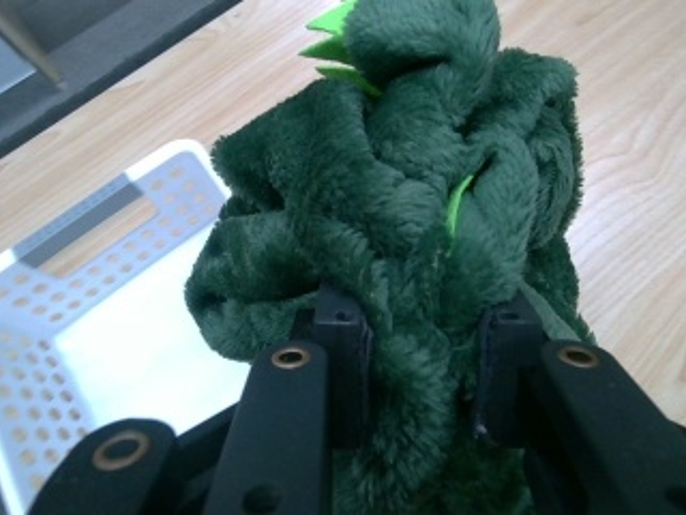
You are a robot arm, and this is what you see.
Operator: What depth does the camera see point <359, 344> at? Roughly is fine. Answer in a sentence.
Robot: In this image, the depth of point <359, 344> is roughly 8 cm.
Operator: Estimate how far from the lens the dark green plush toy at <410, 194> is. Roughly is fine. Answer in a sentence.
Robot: The dark green plush toy at <410, 194> has a depth from the camera of 7 cm.
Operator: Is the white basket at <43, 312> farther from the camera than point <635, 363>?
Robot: Yep
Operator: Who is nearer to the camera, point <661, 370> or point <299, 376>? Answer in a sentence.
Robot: When point <661, 370> and point <299, 376> are compared by distance to the camera, the closer is point <299, 376>.
